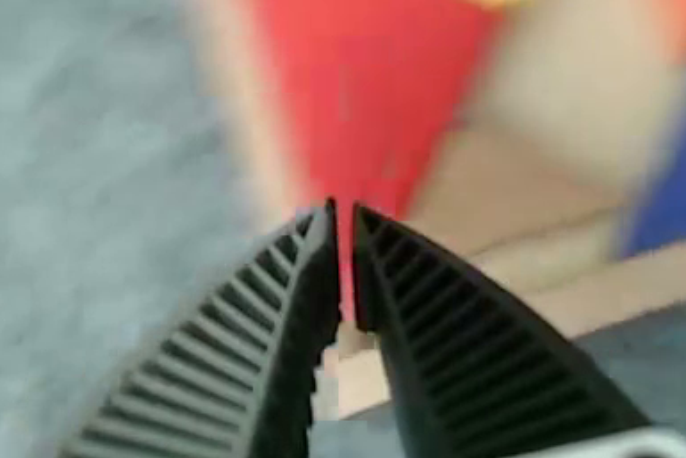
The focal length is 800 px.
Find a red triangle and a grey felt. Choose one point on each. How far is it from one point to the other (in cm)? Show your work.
Red triangle: pixel (375, 49), depth ≈ 16.0 cm
Grey felt: pixel (50, 188), depth ≈ 18.3 cm
Difference in the image plane ≈ 8.0 cm
Depth difference = 18.3 − 16.0 = 2.3 cm
Straight-line distance = √(difference in the image plane² + depth difference²) = √(8.0² + 2.3²) = 8.3 cm
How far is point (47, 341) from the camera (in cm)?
18.1
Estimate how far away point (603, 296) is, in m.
0.151
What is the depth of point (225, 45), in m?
0.168
